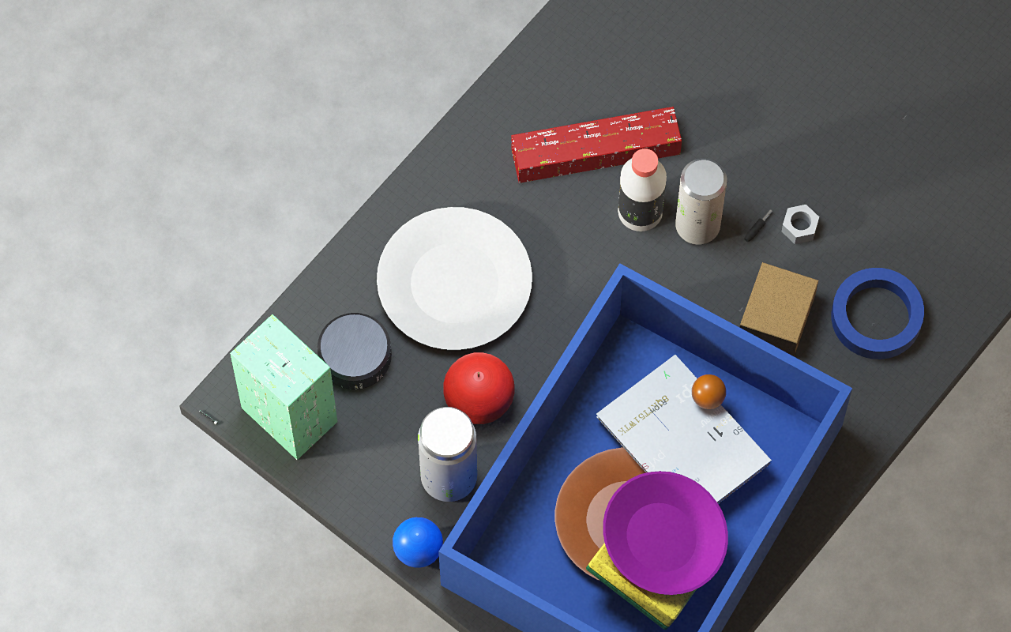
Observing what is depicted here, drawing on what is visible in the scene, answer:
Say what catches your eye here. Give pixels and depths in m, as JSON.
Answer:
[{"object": "nut", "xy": [800, 214], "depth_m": 3.876}, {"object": "plate", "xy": [665, 532], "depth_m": 3.671}]

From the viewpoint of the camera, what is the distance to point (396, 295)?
383.6cm

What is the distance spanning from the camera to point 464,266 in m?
3.859

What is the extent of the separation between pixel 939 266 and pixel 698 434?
36.7cm

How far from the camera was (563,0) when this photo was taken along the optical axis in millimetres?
3999

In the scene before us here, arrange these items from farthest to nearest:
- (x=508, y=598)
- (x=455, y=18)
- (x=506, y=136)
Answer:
(x=455, y=18)
(x=506, y=136)
(x=508, y=598)

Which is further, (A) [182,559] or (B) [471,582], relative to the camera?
(A) [182,559]

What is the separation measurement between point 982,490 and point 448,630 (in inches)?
30.92

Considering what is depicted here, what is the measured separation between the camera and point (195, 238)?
15.798ft

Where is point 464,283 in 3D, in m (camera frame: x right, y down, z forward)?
(-0.048, -0.038, 3.851)

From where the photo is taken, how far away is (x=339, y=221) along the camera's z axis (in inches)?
189.97

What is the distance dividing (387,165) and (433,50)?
0.664 ft

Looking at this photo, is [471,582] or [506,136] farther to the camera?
[506,136]

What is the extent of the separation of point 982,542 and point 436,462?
4.138 feet

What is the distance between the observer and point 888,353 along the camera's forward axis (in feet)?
12.480

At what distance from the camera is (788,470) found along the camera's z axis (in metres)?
3.762

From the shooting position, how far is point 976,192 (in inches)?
153.54

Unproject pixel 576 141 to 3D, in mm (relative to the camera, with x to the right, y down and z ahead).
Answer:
(85, -207, 3883)
